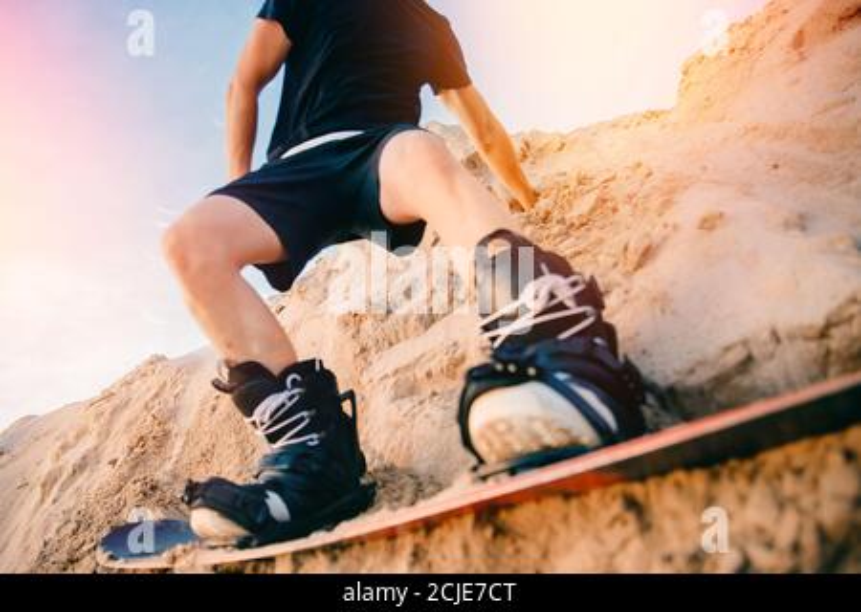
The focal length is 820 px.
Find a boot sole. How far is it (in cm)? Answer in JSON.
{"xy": [284, 532], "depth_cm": 130.2}
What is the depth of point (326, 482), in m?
1.36
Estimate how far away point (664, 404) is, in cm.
130.8
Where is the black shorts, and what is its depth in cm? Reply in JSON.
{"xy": [322, 199], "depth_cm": 160.0}
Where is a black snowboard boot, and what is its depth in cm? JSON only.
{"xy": [546, 362], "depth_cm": 109.4}
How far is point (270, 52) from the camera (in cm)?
183.9
